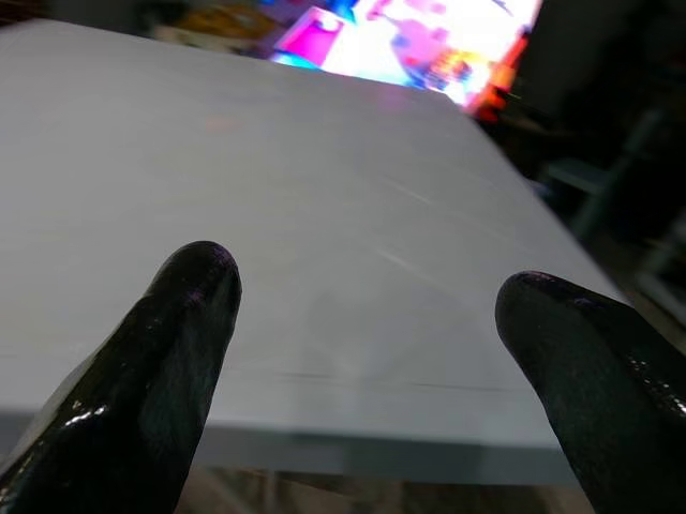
Q1. The surface at (298, 187) closer than the surface at (14, 250)? Yes or no?
A1. No.

Q2. Please report the distance between the lens and the surface at (271, 356).
A2. 26.4 centimetres.

Q3. What is the depth separation between the surface at (356, 288) and the surface at (462, 214), the farther of the two?
A3. 12.3 centimetres.

